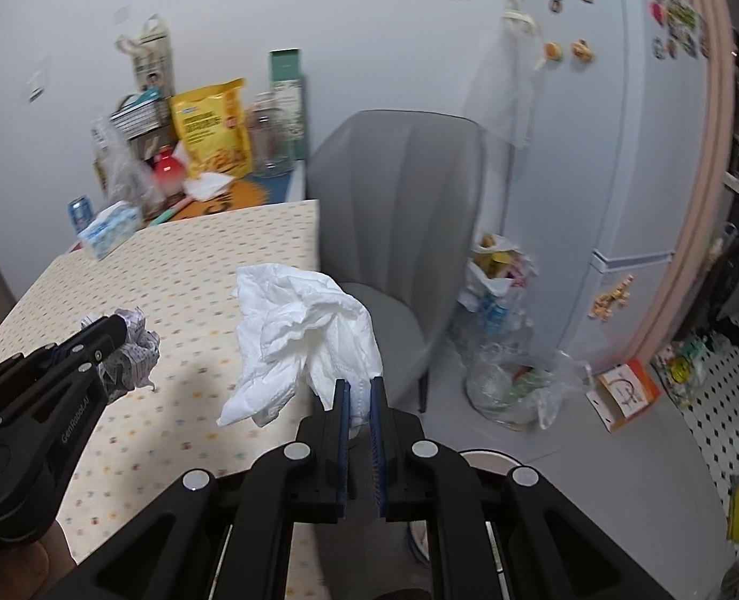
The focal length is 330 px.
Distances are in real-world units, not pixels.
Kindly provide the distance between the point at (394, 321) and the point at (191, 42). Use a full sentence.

A string stretched from the point at (394, 321) to the point at (191, 42) would measure 106.5 cm.

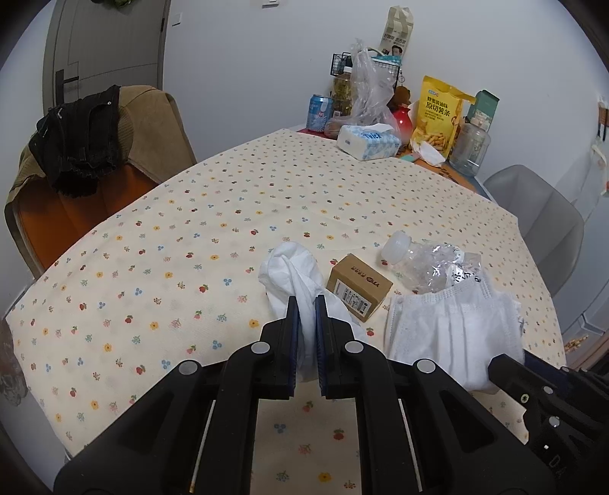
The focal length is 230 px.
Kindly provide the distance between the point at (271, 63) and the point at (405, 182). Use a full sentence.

A string stretched from the point at (271, 63) to the point at (405, 182) would measure 94.7 cm.

